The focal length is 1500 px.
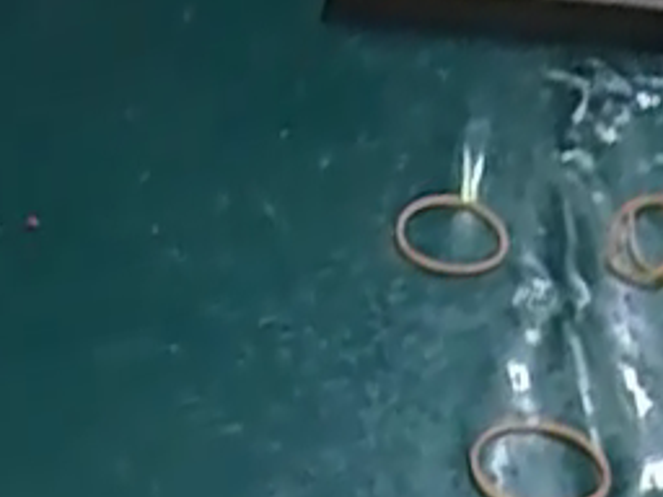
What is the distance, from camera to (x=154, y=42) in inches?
19.89

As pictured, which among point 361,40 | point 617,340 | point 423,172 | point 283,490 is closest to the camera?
point 283,490

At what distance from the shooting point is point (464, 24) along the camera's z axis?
489 millimetres

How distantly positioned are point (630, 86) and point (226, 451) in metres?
0.194

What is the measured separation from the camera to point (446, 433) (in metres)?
0.365

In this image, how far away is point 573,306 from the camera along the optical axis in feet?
1.322

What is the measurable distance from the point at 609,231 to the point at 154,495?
154 mm

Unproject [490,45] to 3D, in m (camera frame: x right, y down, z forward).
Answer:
(0.051, -0.065, 0.486)

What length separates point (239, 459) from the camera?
355 mm

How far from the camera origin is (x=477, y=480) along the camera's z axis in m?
0.354

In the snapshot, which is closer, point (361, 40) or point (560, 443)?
point (560, 443)

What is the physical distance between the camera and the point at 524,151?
0.442 meters

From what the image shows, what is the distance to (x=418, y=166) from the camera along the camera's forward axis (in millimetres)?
439

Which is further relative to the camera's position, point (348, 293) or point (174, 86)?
point (174, 86)

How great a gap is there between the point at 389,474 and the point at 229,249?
8.7 centimetres

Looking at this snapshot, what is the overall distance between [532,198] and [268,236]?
76 millimetres

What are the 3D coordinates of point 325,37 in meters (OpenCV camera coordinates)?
(-0.002, -0.068, 0.487)

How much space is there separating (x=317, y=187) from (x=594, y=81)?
103 millimetres

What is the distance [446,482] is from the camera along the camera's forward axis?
35.4 cm

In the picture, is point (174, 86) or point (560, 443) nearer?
point (560, 443)

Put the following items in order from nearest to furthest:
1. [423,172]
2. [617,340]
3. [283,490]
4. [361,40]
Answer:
[283,490], [617,340], [423,172], [361,40]

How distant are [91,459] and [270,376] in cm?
5.0

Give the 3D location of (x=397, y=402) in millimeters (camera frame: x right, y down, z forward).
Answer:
(16, 38, 372)
